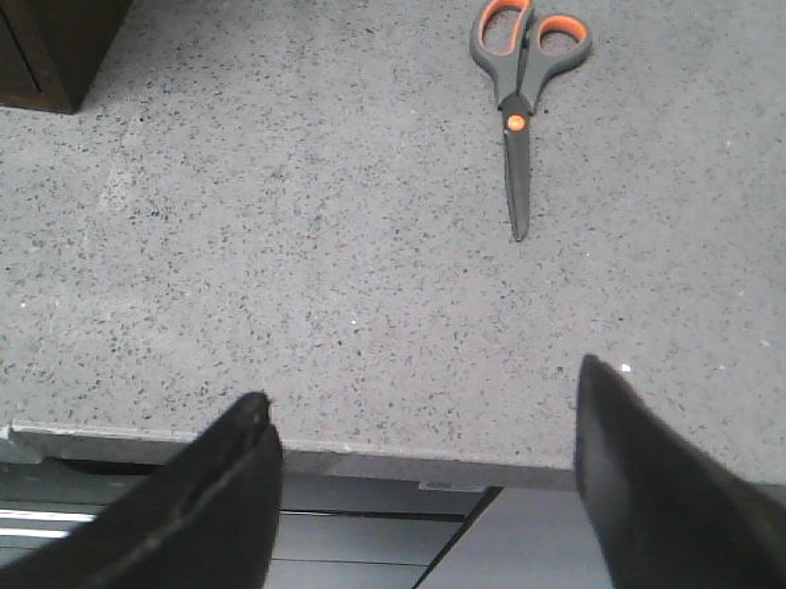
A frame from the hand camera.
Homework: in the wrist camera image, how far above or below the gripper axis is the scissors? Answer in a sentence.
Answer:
According to the wrist camera, the scissors sits relative to the claw's center line at 3.7 cm up.
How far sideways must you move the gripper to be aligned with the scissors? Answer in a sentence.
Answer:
The left/right gap between the gripper fingers and the scissors measures 5.9 cm to the right.
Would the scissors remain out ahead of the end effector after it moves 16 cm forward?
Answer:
Yes
